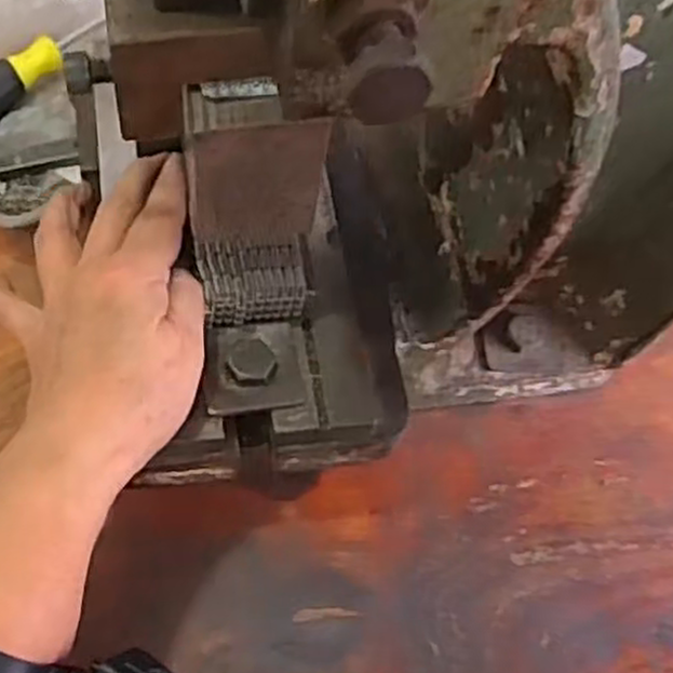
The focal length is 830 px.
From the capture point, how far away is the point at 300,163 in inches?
10.86

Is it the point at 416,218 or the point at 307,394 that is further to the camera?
the point at 416,218

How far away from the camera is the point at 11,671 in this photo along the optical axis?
0.817ft

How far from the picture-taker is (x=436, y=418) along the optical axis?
446 mm

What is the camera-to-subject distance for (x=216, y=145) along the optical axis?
0.259 metres

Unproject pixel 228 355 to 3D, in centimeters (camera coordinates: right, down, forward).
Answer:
(-4.3, 0.8, 32.9)

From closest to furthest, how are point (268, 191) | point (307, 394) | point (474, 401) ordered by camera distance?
1. point (268, 191)
2. point (307, 394)
3. point (474, 401)

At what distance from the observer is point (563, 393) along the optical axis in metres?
0.462

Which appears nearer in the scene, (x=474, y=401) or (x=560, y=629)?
(x=560, y=629)

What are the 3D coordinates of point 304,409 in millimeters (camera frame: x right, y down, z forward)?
(-13, 29, 328)

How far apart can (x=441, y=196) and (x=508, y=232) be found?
0.055m

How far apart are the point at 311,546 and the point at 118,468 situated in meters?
0.143

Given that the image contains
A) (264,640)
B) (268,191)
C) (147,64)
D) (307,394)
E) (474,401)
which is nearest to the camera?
(147,64)

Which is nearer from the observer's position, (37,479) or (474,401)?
(37,479)

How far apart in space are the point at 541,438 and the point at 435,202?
0.143 metres

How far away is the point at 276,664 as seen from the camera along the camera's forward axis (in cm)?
37.0

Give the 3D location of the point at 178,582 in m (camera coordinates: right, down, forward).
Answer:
(-0.076, 0.120, 0.388)

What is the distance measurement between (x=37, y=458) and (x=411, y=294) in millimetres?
185

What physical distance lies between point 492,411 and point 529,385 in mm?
24

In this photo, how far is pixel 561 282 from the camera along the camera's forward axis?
46.6 cm

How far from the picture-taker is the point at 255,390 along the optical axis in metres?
0.327

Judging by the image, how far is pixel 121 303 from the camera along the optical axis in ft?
0.957

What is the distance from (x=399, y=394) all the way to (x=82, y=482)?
14.2 centimetres
